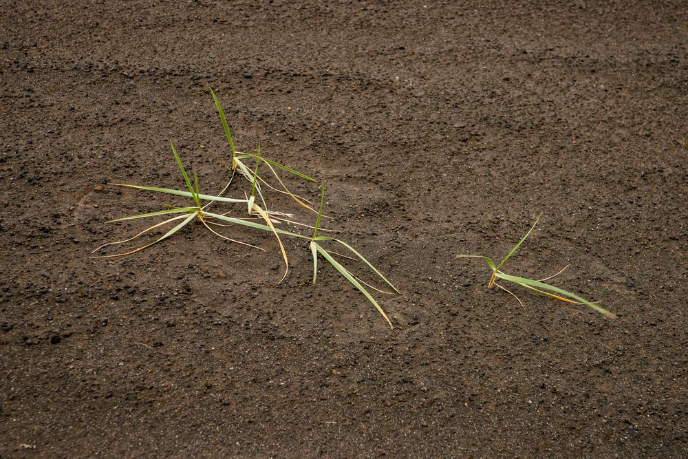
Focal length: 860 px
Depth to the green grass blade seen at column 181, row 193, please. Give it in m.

The camera is 1.991 metres from the green grass blade seen at column 181, row 193.

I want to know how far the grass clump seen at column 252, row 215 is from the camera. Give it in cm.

About 202.3 centimetres.

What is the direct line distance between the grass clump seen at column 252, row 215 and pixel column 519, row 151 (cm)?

roughly 69.6 centimetres

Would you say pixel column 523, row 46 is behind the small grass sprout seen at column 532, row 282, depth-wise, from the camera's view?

yes

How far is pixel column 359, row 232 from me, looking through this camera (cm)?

Somewhere near 198.9 centimetres.

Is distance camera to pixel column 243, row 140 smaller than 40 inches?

no

